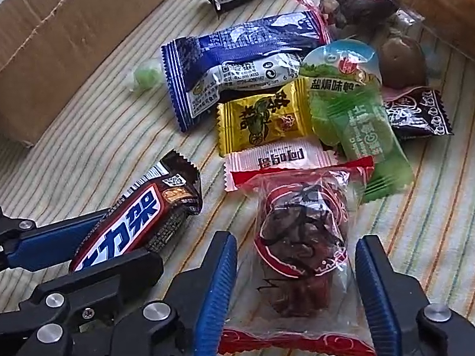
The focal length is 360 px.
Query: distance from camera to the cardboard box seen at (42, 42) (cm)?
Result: 18.3
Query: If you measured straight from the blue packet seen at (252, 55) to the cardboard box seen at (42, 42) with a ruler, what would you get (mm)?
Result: 139
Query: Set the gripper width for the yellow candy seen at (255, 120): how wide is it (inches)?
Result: 0.9
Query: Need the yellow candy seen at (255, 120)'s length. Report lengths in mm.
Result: 45
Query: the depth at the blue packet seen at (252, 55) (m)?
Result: 0.183
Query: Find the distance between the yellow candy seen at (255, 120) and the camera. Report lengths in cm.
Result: 16.5
